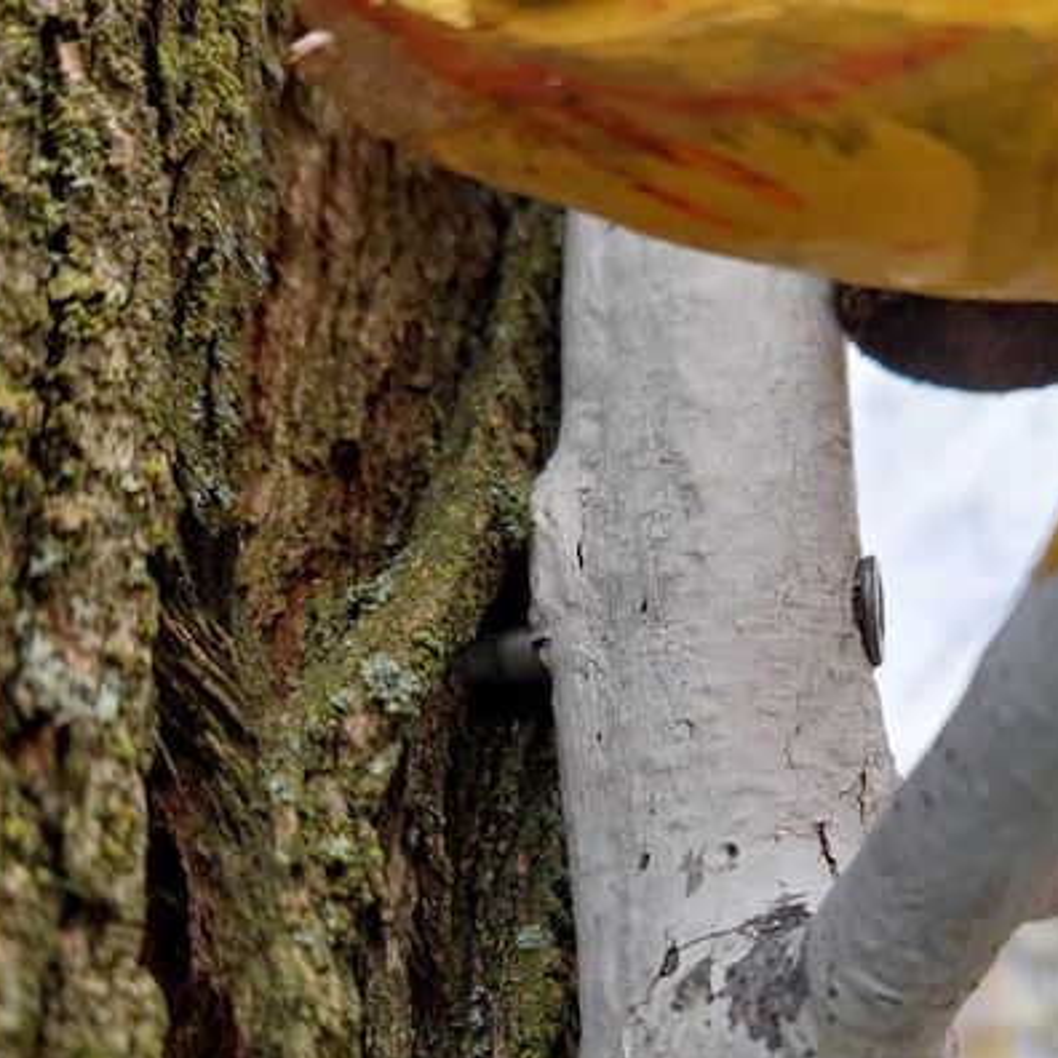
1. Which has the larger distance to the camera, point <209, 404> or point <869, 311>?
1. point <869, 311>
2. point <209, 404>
1
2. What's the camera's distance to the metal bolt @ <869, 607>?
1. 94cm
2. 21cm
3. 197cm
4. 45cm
4
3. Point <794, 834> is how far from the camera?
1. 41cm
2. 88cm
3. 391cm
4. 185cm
1
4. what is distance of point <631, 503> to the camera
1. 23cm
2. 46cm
2
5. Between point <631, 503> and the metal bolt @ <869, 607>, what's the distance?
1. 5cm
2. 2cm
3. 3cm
1
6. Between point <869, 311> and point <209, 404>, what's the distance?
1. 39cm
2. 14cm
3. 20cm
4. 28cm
2
